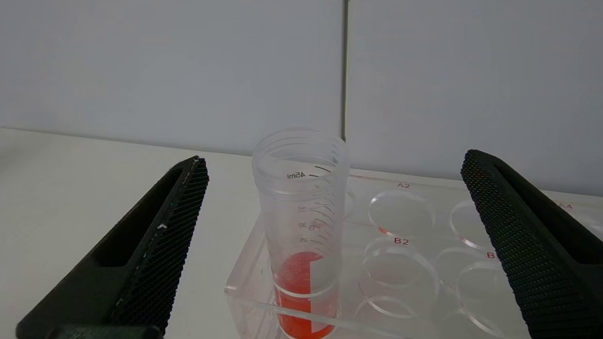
Say how far pixel [320, 46] is from pixel [28, 298]. (Unit: millimetres) Leave out the unit.
Answer:
248
Less than 84 mm from the camera: is that where pixel [265, 276] is?
Answer:
no
Between pixel [381, 274] and pixel [320, 46], what's closest to the camera?
Answer:
pixel [381, 274]
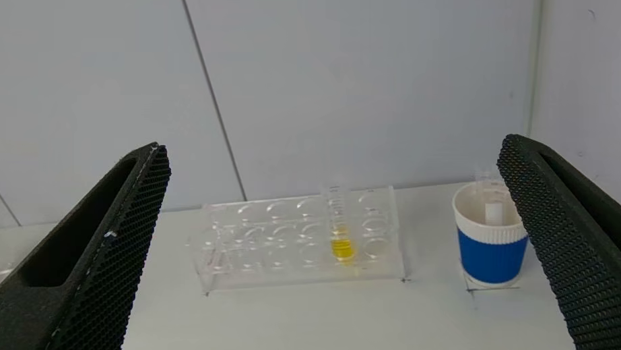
Say how far the blue cup seen at [491, 239] is from the single yellow tube seen at [342, 226]. (Unit: millimetres) Leave out the unit.
Answer:
156
Less than 300 mm from the camera: is that where the blue cup seen at [491, 239] is?
Answer:
no
Between pixel [17, 110] and pixel [71, 7], what's closest to the camera?
Answer:
pixel [71, 7]
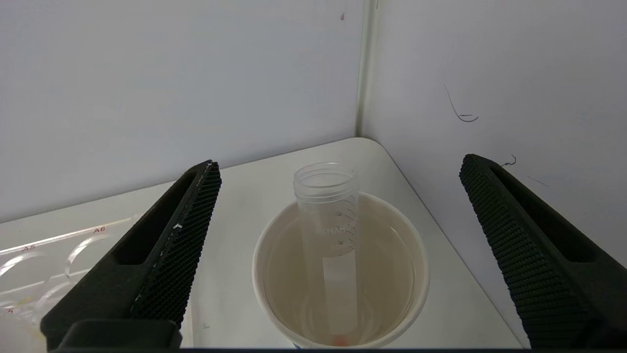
Say how far the emptied test tube seen at [328, 231] is from pixel [125, 92]. (Unit: millimetres) Leave out the unit.
Answer:
187
Less than 100 mm from the camera: is that where the emptied test tube seen at [328, 231] is?
Answer:
no
Between pixel [464, 64] and pixel [264, 67], what's closest to the camera?
Answer:
pixel [464, 64]
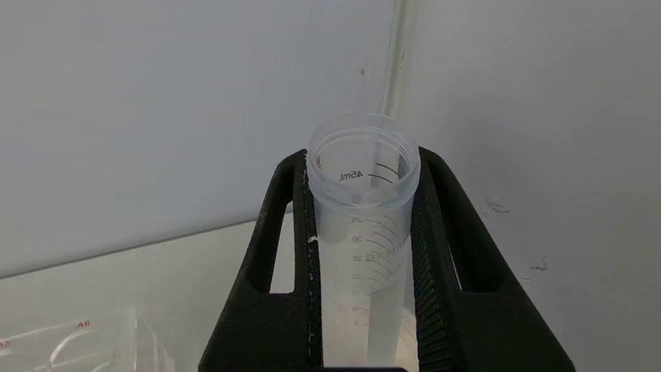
Say how far pixel [161, 333] is from pixel [643, 225]. (Unit: millimetres) Leave out the unit.
Answer:
273
Less than 180 mm from the camera: is that where pixel [73, 165] is?
Answer:
no
Between pixel [462, 35] and pixel [161, 333], what's closest to the camera?
Answer:
pixel [462, 35]
